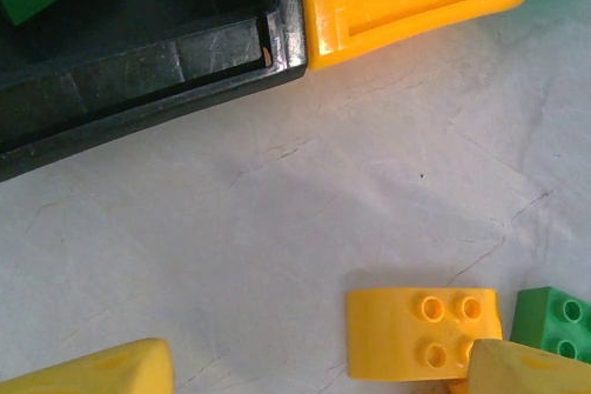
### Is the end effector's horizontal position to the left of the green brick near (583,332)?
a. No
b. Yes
b

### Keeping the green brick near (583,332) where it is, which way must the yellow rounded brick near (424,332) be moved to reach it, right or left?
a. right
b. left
a

